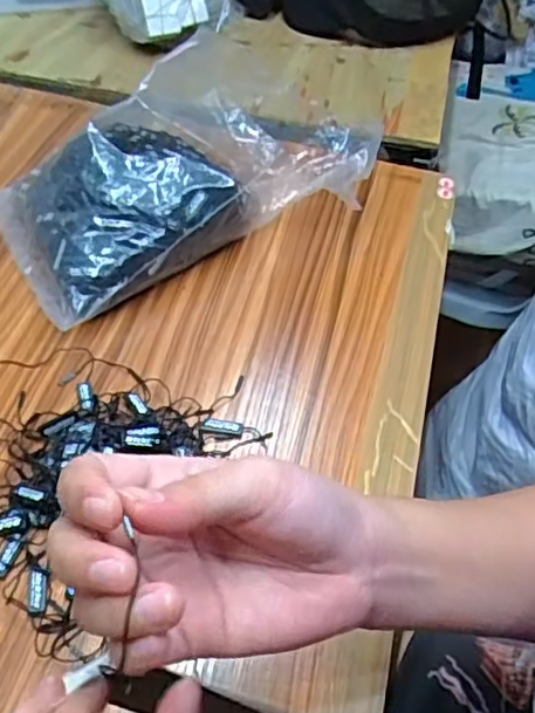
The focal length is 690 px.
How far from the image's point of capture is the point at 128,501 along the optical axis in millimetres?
203

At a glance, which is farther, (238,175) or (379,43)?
(379,43)

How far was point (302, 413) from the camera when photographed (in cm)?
47.9

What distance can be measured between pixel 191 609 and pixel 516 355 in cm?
77.8

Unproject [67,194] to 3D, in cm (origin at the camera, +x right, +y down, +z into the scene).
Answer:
(-14.8, -11.9, 51.5)

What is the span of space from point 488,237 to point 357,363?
648 mm

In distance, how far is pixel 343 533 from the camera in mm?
241

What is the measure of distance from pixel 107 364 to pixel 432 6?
686 millimetres

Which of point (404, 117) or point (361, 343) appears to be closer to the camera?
point (361, 343)

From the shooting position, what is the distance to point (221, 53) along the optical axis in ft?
1.773

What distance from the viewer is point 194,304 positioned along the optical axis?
1.789 ft

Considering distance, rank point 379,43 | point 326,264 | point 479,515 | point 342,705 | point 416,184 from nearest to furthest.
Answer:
point 479,515 < point 342,705 < point 326,264 < point 416,184 < point 379,43

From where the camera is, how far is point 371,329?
53.7 centimetres

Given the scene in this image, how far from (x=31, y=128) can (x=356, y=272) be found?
1.198 ft

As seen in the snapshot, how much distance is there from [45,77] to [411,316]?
46.2cm

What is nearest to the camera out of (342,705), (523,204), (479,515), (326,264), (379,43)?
(479,515)

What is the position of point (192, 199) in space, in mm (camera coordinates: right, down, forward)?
(-57, -119, 530)

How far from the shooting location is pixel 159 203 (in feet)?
1.699

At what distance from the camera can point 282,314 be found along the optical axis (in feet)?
1.789

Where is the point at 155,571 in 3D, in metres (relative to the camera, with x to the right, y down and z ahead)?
(-0.038, 0.074, 0.232)

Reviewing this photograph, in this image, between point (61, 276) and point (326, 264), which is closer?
point (61, 276)

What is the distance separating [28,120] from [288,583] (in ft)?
1.984

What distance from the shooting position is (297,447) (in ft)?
1.512
